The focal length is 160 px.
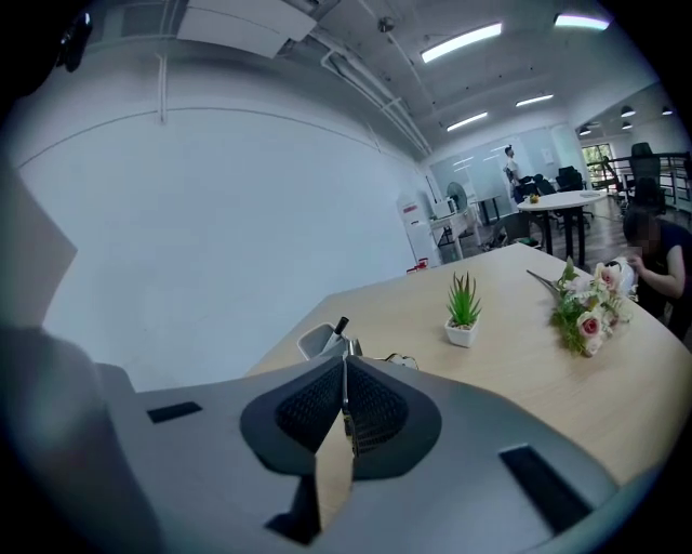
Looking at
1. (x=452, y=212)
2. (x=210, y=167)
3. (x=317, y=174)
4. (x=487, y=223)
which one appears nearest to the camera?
(x=210, y=167)

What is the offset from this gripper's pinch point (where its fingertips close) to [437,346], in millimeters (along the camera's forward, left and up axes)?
(184, -194, -91)

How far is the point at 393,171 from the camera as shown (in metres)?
2.475

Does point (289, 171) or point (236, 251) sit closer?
point (236, 251)

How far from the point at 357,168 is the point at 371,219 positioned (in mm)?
644

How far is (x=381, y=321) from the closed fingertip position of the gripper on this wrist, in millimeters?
390

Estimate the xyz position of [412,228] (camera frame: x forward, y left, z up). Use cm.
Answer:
(224.6, -99.2, 69.0)

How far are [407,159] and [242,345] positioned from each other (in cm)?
491.8

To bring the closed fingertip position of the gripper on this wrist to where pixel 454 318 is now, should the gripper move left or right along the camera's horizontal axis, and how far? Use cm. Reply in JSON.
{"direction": "right", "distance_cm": 21.4}

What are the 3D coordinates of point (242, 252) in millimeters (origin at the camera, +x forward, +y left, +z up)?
(705, 488, 111)

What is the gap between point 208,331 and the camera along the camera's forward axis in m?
0.537

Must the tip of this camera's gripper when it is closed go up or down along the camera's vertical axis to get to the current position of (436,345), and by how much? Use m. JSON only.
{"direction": "down", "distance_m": 0.090}

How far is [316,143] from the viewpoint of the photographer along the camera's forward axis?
122.8 cm

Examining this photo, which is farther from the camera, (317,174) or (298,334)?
(317,174)

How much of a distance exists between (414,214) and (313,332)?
7.696 ft

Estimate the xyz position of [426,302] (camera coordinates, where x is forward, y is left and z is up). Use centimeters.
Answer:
(45.8, -24.6, -8.0)

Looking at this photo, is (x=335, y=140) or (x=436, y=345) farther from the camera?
(x=335, y=140)

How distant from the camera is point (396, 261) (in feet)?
6.114

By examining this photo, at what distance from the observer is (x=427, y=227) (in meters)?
2.167

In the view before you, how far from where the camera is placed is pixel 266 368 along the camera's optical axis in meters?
0.457

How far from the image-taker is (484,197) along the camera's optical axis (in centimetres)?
331.4

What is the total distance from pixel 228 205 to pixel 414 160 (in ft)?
16.814

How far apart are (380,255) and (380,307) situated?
1121 millimetres

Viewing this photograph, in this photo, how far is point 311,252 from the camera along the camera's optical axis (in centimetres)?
100.7

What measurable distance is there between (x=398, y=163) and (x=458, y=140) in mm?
2406

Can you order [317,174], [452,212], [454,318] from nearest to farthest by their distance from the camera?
[454,318]
[317,174]
[452,212]

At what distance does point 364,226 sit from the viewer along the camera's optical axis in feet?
4.933
